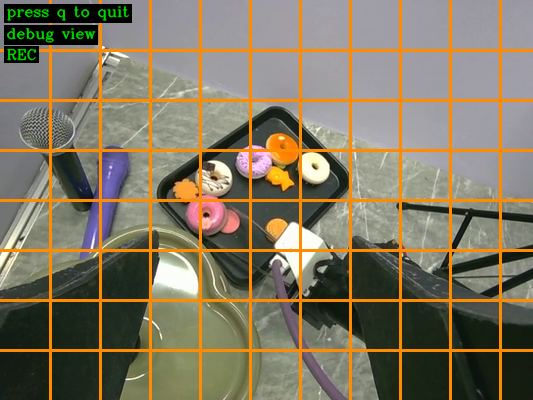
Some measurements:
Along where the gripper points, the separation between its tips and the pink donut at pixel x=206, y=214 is 25.7 centimetres.
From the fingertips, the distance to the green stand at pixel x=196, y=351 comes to 16.8 centimetres.
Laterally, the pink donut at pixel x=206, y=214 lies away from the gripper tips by 9.9 centimetres left.
